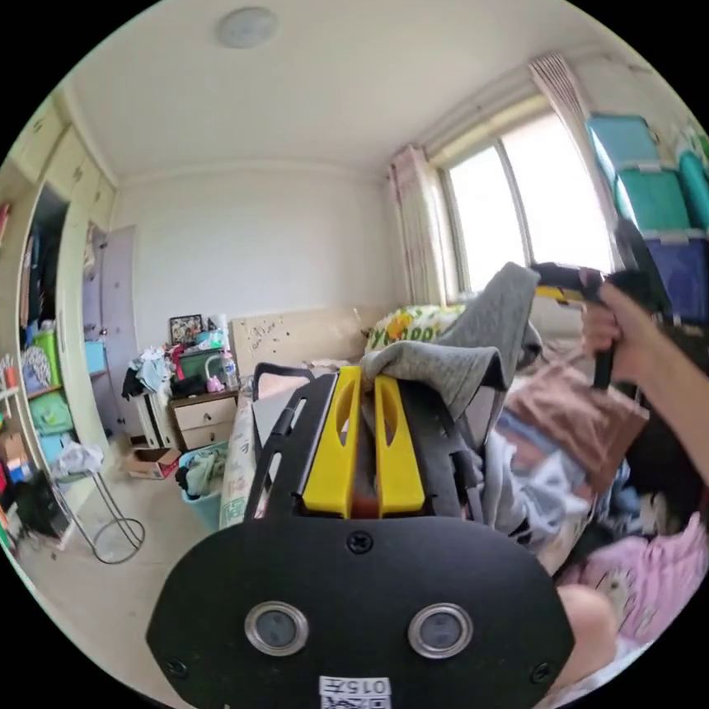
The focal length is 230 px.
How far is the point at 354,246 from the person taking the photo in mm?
2600

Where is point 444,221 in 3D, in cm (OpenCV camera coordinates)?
(94.1, -141.8, 211.0)

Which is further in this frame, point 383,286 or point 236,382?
point 383,286

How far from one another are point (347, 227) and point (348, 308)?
1.007 meters

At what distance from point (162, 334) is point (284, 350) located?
1.288 meters

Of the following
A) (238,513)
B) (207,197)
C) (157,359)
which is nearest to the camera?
(238,513)

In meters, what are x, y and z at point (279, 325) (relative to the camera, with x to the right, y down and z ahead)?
(-0.769, -0.299, 2.284)

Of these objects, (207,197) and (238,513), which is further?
(207,197)

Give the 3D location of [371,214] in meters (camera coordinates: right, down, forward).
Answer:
(0.201, -1.792, 2.663)

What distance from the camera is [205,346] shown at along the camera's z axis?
1.724 metres

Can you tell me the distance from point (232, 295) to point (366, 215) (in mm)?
1873

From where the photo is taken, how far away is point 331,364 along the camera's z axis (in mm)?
2017

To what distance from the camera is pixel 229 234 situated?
2.075 metres

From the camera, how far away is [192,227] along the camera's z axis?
190.0 cm

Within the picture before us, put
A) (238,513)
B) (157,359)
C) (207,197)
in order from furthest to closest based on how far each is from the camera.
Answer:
(207,197) > (157,359) > (238,513)

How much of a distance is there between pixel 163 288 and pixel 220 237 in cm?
79.0

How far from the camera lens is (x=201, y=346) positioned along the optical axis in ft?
5.630

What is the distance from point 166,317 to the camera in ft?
6.110

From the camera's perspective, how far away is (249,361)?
212.6cm

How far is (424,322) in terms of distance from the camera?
176.2 cm

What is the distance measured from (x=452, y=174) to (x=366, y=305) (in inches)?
72.67

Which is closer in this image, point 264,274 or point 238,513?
point 238,513

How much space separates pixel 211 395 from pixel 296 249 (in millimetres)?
1712
